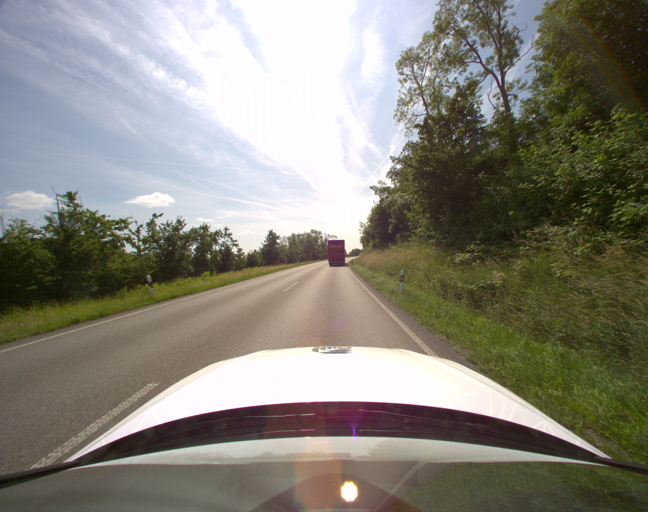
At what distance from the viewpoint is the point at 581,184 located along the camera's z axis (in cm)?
660

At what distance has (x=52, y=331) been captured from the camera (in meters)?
5.62

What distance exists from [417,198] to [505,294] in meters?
12.9

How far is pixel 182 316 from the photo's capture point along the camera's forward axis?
21.5 feet

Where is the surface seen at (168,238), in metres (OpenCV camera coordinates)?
(-19.57, -1.89, 29.62)

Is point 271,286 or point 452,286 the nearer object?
point 452,286

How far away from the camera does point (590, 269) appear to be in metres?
4.83

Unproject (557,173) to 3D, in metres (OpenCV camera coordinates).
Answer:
(6.61, -2.31, 7.00)

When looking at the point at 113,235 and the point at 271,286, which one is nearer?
the point at 271,286

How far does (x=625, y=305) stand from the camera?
3.96m

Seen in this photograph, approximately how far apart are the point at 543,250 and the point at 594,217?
137cm

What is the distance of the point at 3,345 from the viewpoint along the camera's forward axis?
15.4 feet

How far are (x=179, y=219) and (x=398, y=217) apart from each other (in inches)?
1074

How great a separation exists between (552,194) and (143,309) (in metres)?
13.4

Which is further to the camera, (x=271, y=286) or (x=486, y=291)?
(x=271, y=286)

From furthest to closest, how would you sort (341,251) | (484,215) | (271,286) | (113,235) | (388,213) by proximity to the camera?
1. (341,251)
2. (388,213)
3. (113,235)
4. (271,286)
5. (484,215)

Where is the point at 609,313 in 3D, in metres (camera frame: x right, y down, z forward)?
(4.57, 0.95, 3.95)

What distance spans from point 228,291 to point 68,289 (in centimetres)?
1450

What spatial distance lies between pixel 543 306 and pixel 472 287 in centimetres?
213

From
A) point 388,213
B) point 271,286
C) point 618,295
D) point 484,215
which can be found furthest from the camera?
point 388,213

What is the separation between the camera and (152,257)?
2481 cm

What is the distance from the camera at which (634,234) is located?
5228mm

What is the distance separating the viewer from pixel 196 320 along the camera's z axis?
605 centimetres
